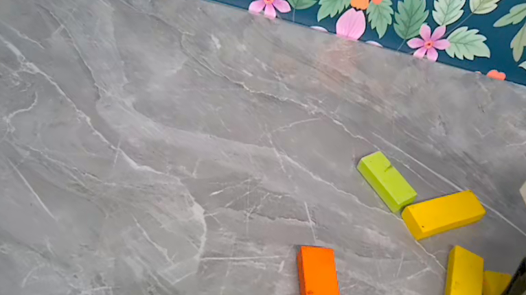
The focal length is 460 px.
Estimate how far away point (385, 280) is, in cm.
40.4
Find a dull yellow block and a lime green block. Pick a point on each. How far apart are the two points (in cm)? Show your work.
Dull yellow block: at (433, 217), depth ≈ 44.9 cm
Lime green block: at (378, 171), depth ≈ 46.8 cm
Gap in the image plane ≈ 6.6 cm
Depth gap = 46.8 - 44.9 = 1.9 cm
Distance = √(gap in the image plane² + depth gap²) = √(6.6² + 1.9²) = 6.9 cm
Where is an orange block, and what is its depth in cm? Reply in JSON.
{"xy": [319, 282], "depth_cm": 36.5}
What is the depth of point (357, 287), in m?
0.39
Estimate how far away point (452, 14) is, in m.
0.66
